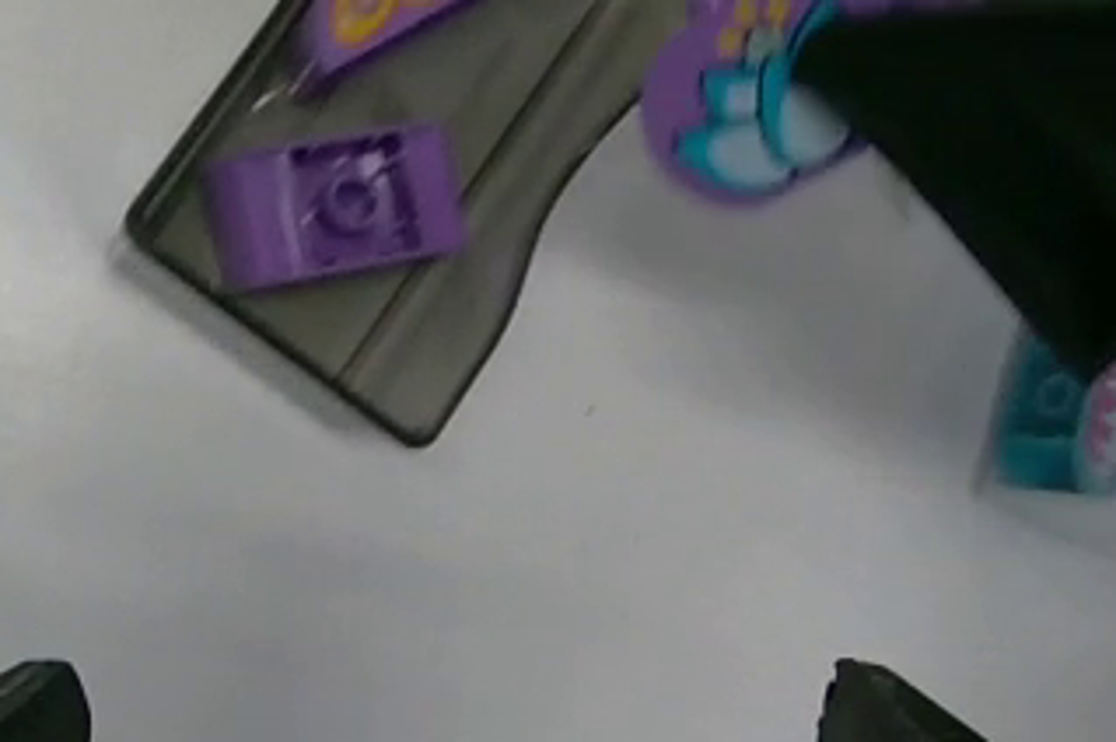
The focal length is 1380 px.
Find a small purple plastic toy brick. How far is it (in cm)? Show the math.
Position in the image: (348, 201)
Opposite edges: (216, 229), (457, 184)
Span in the image = √((457 − 216)² + (229 − 184)²) = 245 px
True span ≈ 6.0 cm
Depth = focal length × true span / span in the image = 1380 × 6.0 / 245 = 33.8 cm
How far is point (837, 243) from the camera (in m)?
0.41
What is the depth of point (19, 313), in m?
0.33
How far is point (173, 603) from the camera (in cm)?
34.7
